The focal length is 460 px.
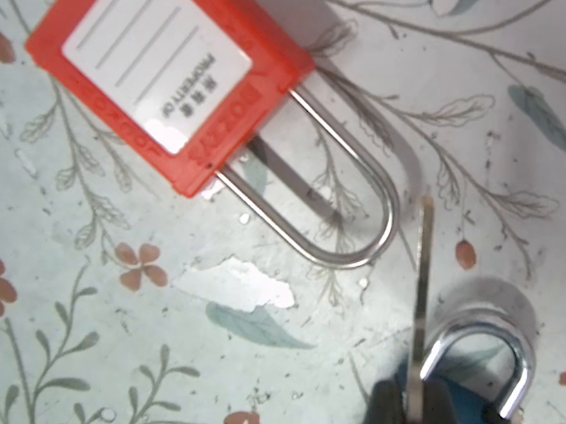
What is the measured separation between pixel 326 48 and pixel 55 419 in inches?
5.39

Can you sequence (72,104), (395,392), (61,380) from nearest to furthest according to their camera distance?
(395,392), (72,104), (61,380)

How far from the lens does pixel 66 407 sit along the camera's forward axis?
17.3 centimetres

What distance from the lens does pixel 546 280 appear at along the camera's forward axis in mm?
119

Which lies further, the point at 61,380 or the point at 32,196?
the point at 61,380

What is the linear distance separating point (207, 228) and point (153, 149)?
0.032 m

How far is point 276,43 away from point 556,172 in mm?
76

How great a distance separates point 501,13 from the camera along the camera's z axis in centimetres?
9.8

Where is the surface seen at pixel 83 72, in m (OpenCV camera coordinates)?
(-0.040, -0.029, 0.111)

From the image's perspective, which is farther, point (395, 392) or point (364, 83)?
point (364, 83)

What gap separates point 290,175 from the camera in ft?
0.419

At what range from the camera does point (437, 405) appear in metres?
0.084

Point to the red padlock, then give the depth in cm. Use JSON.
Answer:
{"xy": [160, 58], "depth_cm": 10.6}

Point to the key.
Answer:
(424, 272)

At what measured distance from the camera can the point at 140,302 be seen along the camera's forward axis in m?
0.153

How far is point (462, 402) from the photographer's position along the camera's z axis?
13.1cm

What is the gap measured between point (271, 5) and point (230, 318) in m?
0.083

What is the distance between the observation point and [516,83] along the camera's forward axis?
0.337 feet

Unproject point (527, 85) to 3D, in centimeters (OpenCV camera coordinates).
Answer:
(6.0, -2.9, 10.2)
